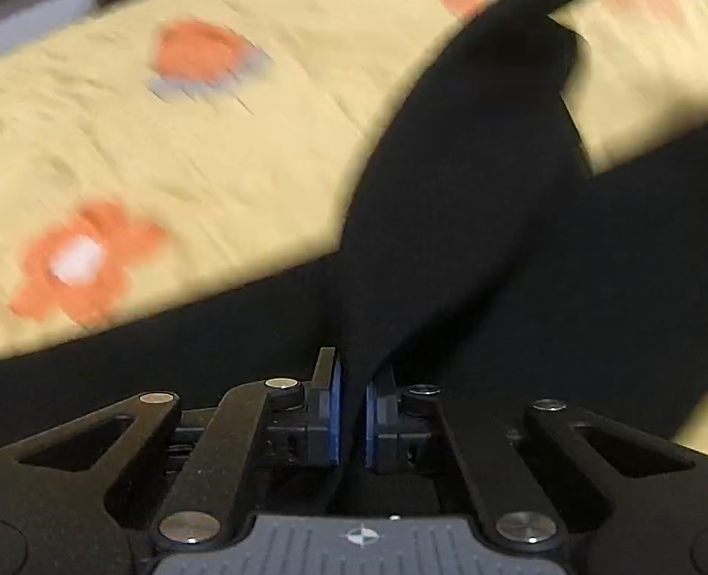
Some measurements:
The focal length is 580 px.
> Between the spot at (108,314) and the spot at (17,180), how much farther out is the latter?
4.1 inches
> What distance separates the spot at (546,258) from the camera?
10.3 inches
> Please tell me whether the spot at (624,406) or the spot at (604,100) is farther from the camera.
the spot at (604,100)
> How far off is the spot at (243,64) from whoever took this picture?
18.1 inches
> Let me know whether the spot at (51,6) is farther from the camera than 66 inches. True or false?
false
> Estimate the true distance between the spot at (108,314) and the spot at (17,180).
7.5 inches
